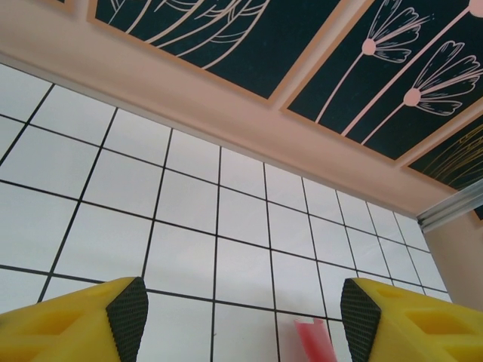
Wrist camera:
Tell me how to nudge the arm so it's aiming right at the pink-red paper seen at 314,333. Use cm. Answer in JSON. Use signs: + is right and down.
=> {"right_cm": 10.2, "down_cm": 30.5}
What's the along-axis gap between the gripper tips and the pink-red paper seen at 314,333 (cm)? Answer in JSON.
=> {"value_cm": 21.2}
